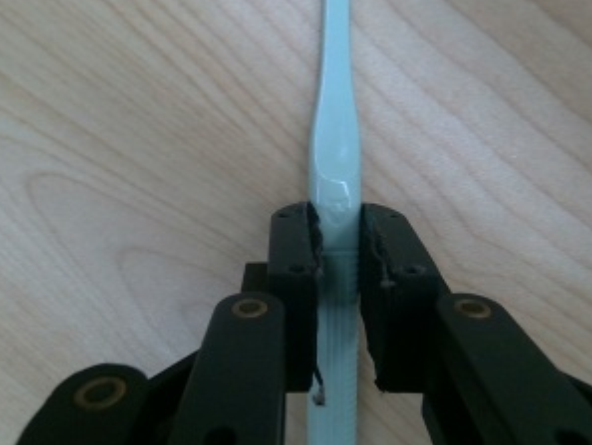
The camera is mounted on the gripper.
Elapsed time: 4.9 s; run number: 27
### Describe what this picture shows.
A black two-fingered gripper is positioned around a slim, pale blue-green handle that looks like a toothbrush, above a light wood-grain surface.

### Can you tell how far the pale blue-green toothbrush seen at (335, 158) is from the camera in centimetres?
9 cm

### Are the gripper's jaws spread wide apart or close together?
The jaws are close together, one on each side of the handle.

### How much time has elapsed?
4.9 s have elapsed.

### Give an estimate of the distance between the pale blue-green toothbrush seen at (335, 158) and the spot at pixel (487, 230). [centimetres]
5 cm

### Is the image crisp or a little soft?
The image is a little soft and grainy.

